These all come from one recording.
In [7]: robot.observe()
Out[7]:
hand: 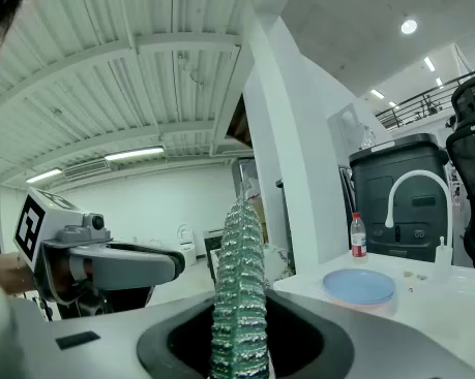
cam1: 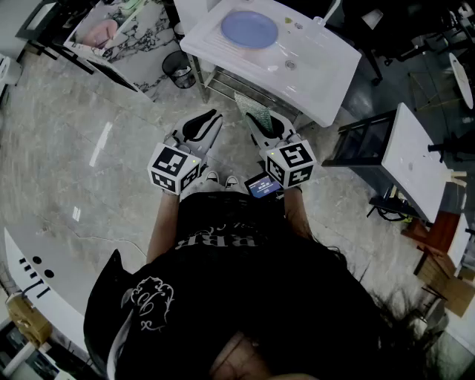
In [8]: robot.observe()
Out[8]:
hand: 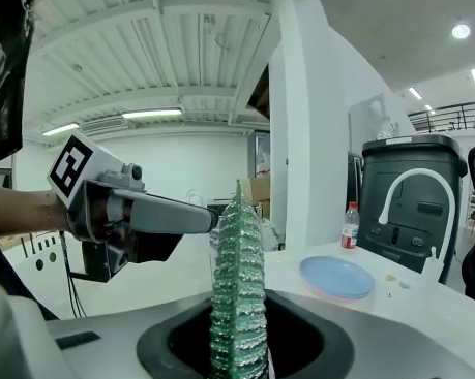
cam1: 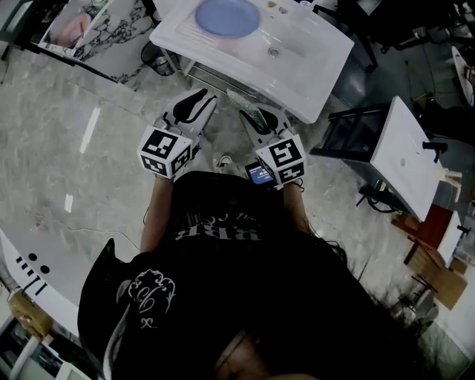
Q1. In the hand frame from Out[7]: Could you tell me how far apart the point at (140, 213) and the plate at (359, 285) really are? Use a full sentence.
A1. The straight-line distance between the point at (140, 213) and the plate at (359, 285) is 4.45 metres.

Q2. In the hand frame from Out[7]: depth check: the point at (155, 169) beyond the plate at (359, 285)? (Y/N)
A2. Y.

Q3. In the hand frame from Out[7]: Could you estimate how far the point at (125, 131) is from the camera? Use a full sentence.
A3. Seen from the camera, the point at (125, 131) lies at a depth of 2.60 metres.

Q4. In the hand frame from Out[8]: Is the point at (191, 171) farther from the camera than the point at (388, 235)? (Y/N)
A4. Y.

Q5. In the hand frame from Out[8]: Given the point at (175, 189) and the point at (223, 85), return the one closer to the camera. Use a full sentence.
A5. The nearer to the camera, of the point at (175, 189) and the point at (223, 85), is the point at (223, 85).

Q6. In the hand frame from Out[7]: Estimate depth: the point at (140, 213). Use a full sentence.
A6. The camera sees the point at (140, 213) at a depth of 3.70 metres.

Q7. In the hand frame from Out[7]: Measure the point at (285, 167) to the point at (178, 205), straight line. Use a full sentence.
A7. A string stretched from the point at (285, 167) to the point at (178, 205) would measure 3.61 metres.

